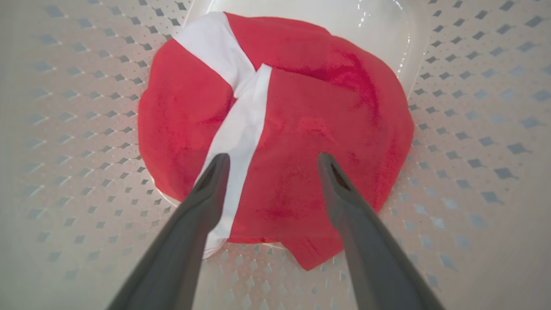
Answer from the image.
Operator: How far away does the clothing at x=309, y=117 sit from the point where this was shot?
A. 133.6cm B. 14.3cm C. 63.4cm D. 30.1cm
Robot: B. 14.3cm
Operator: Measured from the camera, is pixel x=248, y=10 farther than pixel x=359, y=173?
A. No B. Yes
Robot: B. Yes
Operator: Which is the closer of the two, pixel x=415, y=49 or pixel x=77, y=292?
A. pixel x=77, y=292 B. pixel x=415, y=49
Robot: A. pixel x=77, y=292
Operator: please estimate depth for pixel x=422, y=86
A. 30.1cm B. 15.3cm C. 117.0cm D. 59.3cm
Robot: B. 15.3cm
